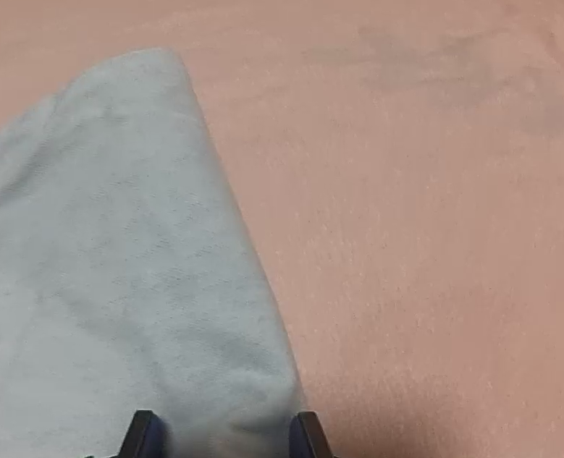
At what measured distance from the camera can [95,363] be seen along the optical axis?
116mm

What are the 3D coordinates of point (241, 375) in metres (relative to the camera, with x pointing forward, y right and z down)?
(0.114, -0.011, 0.039)

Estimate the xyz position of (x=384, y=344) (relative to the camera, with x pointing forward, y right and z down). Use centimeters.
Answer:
(13.1, 3.2, 3.4)

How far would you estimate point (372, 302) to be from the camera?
0.459 ft

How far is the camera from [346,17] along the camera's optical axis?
0.881ft

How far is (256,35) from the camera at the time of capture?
252 mm

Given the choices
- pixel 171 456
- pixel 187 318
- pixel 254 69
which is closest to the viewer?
pixel 171 456

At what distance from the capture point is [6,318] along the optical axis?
0.402 feet

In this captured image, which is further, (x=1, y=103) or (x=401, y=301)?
(x=1, y=103)

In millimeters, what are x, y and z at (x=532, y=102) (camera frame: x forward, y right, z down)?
(217, 141, -77)

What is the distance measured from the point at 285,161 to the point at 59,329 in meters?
0.106

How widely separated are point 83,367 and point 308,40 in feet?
0.703

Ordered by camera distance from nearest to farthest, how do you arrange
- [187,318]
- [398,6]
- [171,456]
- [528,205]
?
[171,456] → [187,318] → [528,205] → [398,6]

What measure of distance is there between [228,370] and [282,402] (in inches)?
0.67

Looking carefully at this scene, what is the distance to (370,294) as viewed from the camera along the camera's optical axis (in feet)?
0.465

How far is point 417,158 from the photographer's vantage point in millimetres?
182

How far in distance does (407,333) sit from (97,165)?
0.117 m

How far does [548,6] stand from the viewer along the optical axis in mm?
323

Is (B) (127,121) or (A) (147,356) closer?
(A) (147,356)

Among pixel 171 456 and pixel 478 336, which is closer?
pixel 171 456

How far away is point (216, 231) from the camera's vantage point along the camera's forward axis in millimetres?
136

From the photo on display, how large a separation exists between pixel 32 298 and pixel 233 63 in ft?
0.536

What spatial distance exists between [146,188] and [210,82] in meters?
0.101
